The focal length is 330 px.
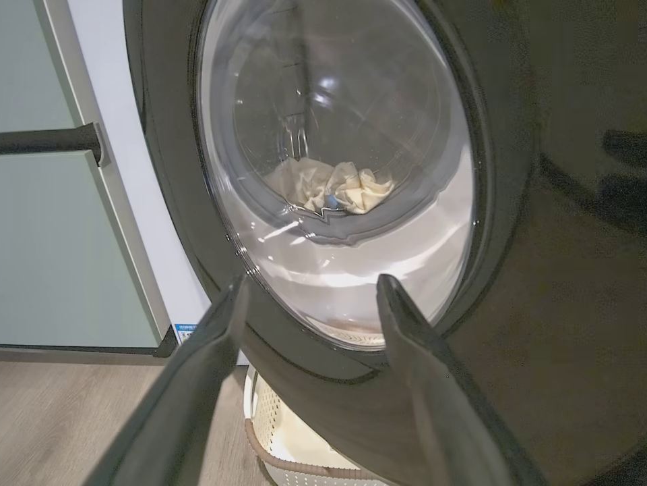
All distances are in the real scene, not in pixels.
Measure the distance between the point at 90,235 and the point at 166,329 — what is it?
23.5 cm

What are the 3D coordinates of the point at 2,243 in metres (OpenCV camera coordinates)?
(-0.501, 0.001, 0.482)

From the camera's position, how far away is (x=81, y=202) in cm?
44.8

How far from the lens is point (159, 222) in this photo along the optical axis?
1.524 ft

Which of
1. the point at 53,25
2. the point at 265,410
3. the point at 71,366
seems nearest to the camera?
the point at 53,25

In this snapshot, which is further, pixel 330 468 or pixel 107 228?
pixel 107 228

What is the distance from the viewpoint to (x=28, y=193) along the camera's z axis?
17.23 inches

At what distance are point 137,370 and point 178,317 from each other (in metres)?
0.240

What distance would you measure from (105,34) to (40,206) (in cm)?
27.0

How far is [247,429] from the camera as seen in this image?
42.5 centimetres

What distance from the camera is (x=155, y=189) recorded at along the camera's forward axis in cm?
43.6

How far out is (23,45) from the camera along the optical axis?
13.08 inches

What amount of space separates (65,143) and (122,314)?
12.03 inches

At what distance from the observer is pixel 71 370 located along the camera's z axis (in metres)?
0.697

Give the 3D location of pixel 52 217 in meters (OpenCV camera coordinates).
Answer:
(-0.397, -0.037, 0.460)

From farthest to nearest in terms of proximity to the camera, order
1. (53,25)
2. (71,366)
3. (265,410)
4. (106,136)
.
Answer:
(71,366) > (265,410) > (106,136) > (53,25)

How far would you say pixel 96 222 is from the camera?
1.531 feet

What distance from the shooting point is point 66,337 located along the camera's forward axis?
23.83 inches

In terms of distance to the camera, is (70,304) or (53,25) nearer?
(53,25)

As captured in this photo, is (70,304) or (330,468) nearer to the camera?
(330,468)

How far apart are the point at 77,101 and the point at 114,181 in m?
0.111

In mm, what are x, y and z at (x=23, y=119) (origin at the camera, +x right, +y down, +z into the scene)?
(-371, -153, 378)

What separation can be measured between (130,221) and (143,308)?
175 mm
